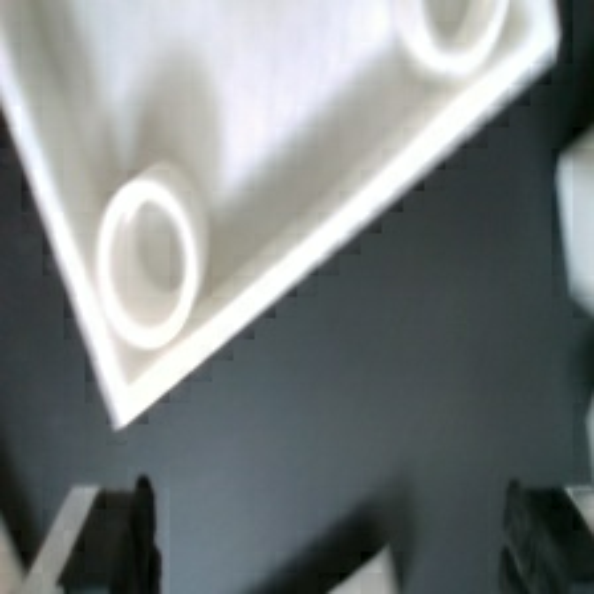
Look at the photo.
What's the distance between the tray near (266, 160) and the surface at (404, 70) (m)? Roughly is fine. Around 0.06 metres
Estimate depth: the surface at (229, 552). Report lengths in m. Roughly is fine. Around 0.19 metres
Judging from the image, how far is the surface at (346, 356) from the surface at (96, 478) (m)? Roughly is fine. Around 0.11 metres
